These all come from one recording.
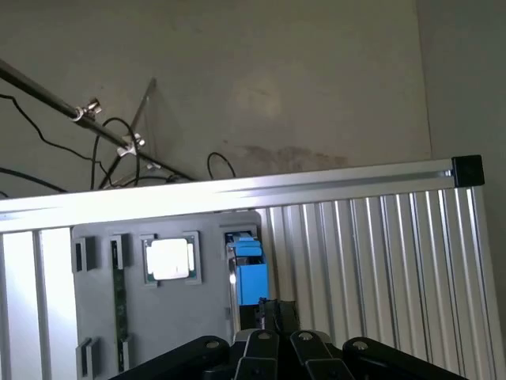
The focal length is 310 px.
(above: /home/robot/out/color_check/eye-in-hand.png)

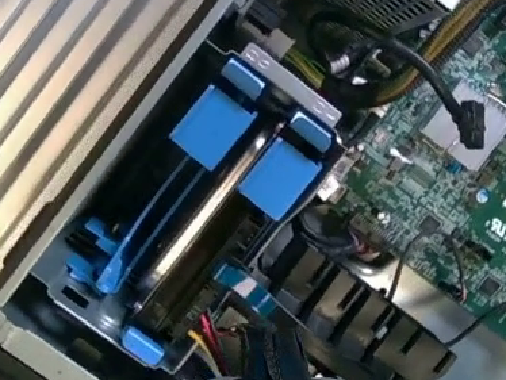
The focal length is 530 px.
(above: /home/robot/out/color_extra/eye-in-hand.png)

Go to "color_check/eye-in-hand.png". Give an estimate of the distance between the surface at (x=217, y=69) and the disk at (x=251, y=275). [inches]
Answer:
The surface at (x=217, y=69) and the disk at (x=251, y=275) are 45.8 in apart.
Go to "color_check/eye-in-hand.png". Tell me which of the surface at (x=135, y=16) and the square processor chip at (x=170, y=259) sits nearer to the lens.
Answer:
Between the surface at (x=135, y=16) and the square processor chip at (x=170, y=259), the lens is nearest to the square processor chip at (x=170, y=259).
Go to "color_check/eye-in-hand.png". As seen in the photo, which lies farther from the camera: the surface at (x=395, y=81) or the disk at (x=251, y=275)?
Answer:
Of the surface at (x=395, y=81) and the disk at (x=251, y=275), the more remote from the camera is the surface at (x=395, y=81).
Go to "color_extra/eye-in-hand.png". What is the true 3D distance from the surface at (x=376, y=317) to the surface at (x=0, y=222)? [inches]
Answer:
distance from the surface at (x=376, y=317) to the surface at (x=0, y=222) is roughly 9.9 in
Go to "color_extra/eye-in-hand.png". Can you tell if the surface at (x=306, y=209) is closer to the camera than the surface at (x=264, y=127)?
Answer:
No
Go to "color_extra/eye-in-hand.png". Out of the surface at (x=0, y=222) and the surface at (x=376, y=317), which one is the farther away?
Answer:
Of the surface at (x=0, y=222) and the surface at (x=376, y=317), the one farther from the camera is the surface at (x=0, y=222).
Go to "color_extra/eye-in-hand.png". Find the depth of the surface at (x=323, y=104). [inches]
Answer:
From the look of it, the surface at (x=323, y=104) is 7.9 in from the camera.
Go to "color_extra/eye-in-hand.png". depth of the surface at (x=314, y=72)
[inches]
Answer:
From where the picture was taken, the surface at (x=314, y=72) is about 10.5 in away.
